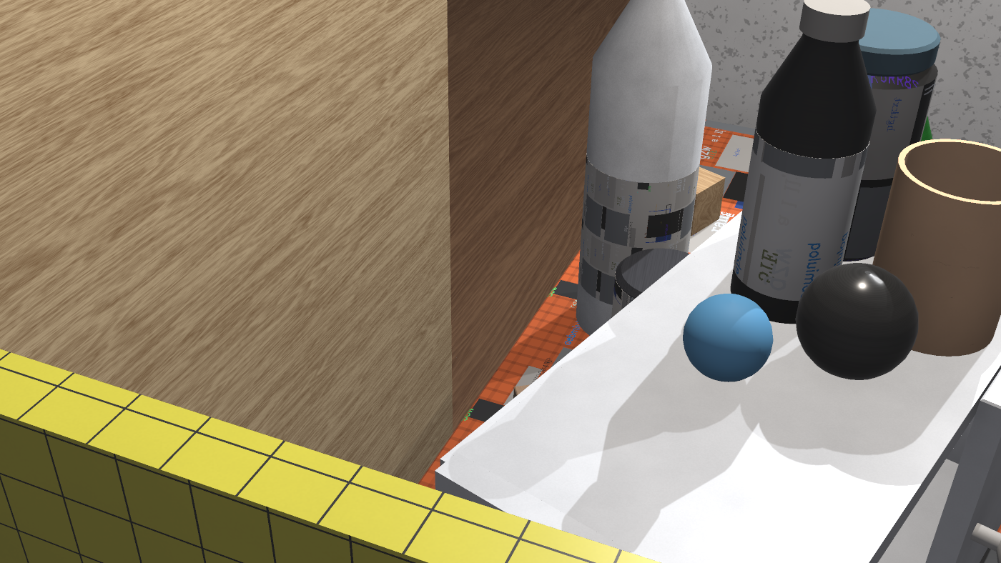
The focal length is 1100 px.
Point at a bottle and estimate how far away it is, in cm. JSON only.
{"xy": [806, 161], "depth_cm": 52.8}
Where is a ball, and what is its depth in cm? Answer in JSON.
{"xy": [856, 321], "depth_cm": 50.7}
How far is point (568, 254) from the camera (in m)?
2.617
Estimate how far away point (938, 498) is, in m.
0.749
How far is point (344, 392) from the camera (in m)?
1.326
